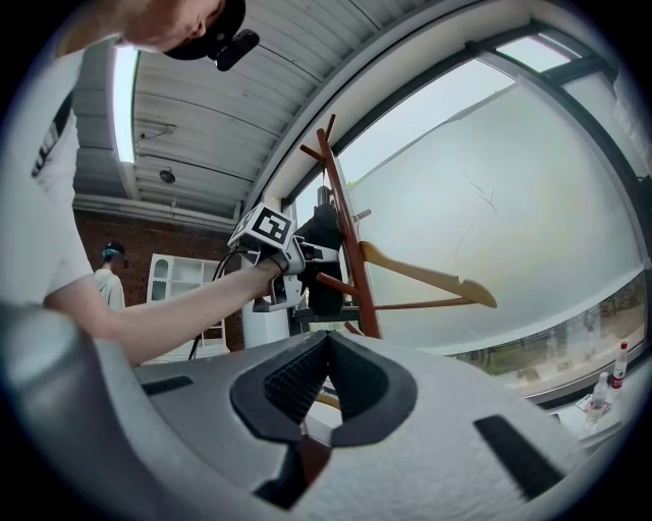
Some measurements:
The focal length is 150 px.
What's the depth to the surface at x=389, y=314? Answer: 86 cm
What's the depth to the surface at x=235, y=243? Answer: 21 cm
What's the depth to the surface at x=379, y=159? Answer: 99 cm
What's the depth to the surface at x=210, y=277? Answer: 176 cm
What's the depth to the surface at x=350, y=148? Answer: 122 cm
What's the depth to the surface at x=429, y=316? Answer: 68 cm
